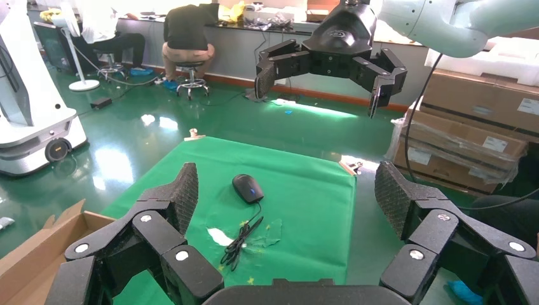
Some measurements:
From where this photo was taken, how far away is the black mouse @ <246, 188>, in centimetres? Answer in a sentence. From the lens, the black mouse @ <246, 188> is about 73.5cm away.
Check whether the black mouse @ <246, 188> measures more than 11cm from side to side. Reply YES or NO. NO
